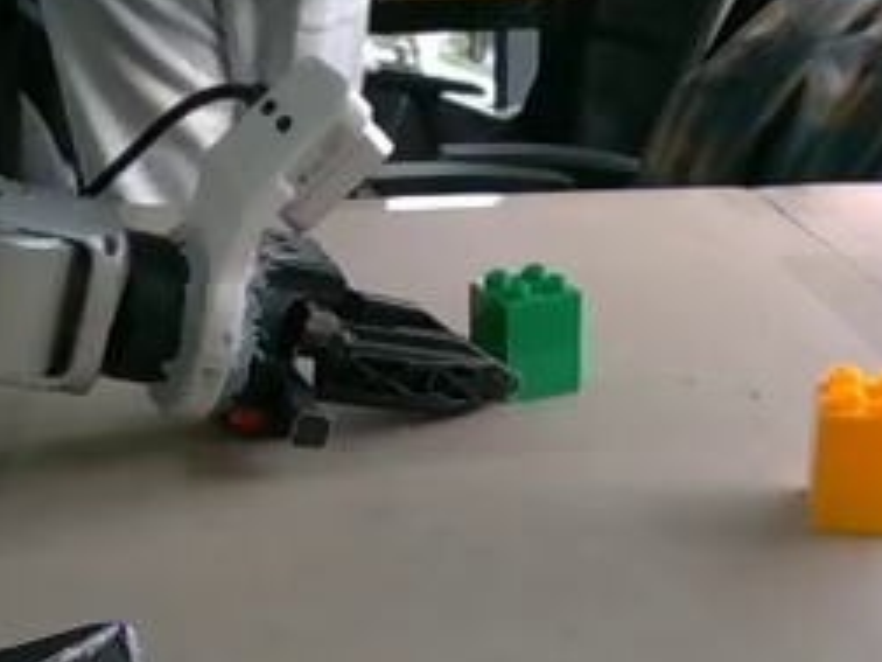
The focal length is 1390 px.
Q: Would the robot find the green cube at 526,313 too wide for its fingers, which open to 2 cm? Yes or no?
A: yes
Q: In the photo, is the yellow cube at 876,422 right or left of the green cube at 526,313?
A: right
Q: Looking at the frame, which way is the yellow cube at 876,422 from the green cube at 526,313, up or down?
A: down
